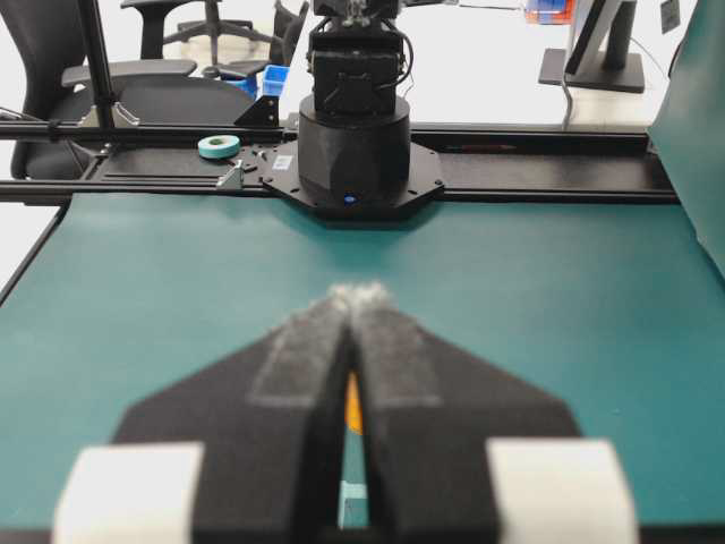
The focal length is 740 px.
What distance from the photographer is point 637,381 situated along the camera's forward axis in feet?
1.82

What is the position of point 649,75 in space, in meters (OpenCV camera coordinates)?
(0.462, -0.328, 1.165)

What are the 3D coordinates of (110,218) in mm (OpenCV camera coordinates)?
(-254, -66, 757)

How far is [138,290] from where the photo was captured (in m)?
0.65

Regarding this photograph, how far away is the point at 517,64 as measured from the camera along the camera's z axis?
1.18 metres

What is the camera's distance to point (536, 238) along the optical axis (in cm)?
73.2

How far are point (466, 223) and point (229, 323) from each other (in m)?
0.28

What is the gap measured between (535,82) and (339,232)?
536mm

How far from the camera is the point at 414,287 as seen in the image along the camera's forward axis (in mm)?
656

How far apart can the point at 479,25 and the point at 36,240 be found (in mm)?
956

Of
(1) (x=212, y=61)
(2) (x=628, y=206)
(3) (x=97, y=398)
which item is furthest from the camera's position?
(1) (x=212, y=61)

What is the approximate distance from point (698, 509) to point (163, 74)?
4.281 feet

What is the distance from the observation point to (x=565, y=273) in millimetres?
678

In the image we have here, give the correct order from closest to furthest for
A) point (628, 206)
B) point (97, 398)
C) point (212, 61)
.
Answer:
point (97, 398) → point (628, 206) → point (212, 61)

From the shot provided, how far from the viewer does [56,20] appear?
1.59 m

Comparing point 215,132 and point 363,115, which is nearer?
point 363,115

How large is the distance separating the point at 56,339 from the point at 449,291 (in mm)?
331

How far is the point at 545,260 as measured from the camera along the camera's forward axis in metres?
0.70

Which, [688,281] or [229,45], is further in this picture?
[229,45]

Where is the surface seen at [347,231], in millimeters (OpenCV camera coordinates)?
(-11, -51, 736)

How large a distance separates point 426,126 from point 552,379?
450 mm

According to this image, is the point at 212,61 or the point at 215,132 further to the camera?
the point at 212,61

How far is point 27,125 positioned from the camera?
2.910 feet
